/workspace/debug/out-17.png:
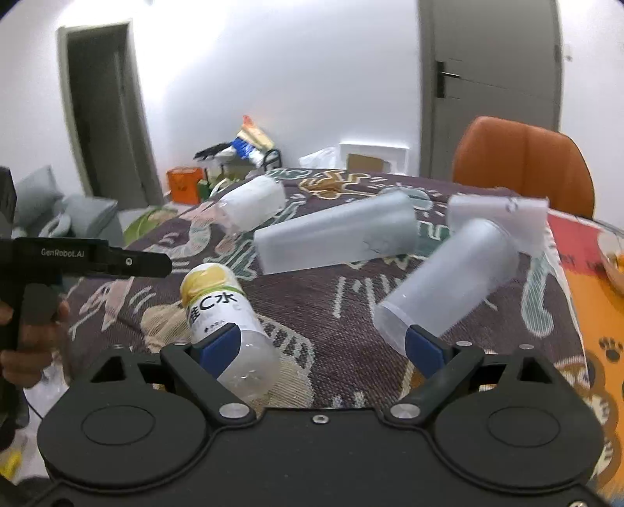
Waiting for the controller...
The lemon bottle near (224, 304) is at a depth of 221 millimetres.
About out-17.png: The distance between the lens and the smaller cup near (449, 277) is 236 millimetres.
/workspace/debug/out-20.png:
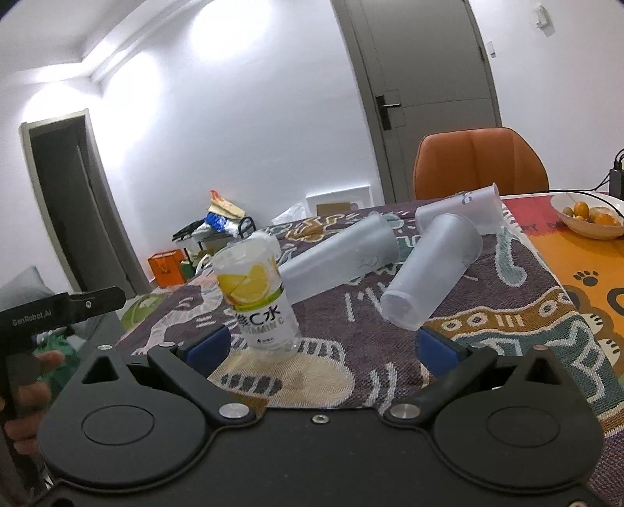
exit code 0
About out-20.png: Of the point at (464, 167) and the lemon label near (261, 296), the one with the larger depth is the point at (464, 167).
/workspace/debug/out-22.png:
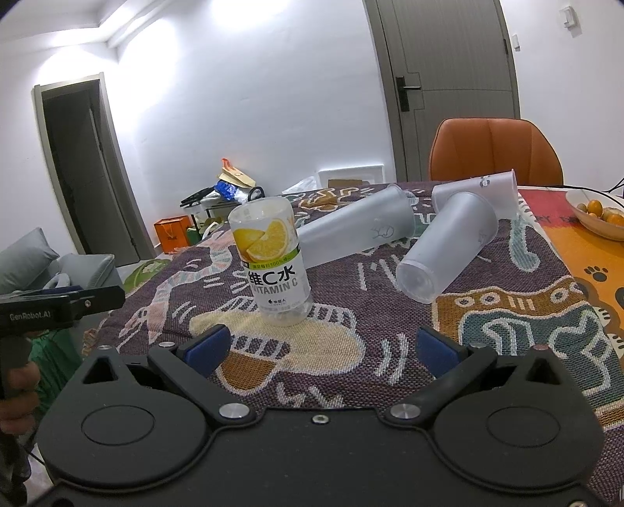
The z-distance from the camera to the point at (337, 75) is 1602 millimetres.
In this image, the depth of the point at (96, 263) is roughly 1327 millimetres.
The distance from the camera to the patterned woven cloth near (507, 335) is 220 millimetres.
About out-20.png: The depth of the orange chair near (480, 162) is 827 millimetres.
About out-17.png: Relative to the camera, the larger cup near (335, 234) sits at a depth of 331 millimetres.
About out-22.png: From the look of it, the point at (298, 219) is 586 millimetres from the camera.
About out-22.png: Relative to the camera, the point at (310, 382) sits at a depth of 239 millimetres.
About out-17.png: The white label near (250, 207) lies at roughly 414 millimetres from the camera.
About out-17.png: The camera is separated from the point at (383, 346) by 249 millimetres.
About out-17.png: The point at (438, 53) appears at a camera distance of 1261 millimetres.
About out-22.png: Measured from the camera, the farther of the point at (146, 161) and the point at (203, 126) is the point at (146, 161).
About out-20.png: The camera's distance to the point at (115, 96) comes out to 1941 millimetres.
